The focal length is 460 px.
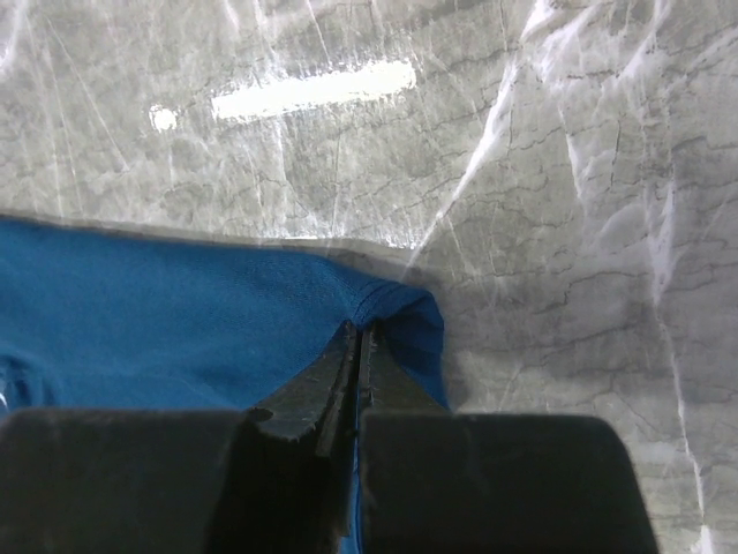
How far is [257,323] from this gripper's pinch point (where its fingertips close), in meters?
0.05

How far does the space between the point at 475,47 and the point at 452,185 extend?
0.04 m

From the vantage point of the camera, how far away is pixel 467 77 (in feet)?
0.37

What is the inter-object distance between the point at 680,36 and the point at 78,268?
0.792 feet

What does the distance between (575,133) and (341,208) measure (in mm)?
70

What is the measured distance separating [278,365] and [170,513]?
16.3 cm

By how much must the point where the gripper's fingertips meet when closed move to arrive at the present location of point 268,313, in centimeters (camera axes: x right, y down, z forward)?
(-3.7, -0.3, 2.8)

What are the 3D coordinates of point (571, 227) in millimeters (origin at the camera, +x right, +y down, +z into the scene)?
(51, -12, 118)

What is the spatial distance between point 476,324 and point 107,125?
0.15 metres

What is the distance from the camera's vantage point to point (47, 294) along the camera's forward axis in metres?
0.23

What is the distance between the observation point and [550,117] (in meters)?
0.11

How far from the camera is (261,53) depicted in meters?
0.13

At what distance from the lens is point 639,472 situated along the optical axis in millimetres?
140

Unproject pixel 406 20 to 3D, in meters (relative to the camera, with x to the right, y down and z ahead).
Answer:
(0.007, -0.064, 0.113)

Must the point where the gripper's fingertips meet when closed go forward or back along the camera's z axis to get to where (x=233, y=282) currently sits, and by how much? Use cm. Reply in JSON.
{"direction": "forward", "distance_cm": 2.7}

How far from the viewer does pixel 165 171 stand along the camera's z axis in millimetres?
166

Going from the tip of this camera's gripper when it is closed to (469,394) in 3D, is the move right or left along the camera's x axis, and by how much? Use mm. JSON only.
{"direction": "right", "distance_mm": 36}

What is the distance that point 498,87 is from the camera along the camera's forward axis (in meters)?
0.11

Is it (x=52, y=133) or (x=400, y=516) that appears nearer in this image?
(x=400, y=516)

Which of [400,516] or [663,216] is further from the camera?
[663,216]

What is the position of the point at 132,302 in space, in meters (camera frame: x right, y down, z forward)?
(-0.114, 0.013, 0.208)

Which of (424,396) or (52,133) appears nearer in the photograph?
(424,396)

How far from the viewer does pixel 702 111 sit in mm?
98

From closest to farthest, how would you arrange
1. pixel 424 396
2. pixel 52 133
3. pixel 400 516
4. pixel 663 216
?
pixel 400 516
pixel 424 396
pixel 663 216
pixel 52 133

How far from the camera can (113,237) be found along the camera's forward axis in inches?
7.60

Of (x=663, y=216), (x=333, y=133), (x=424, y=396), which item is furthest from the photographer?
(x=333, y=133)

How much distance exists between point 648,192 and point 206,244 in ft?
0.48
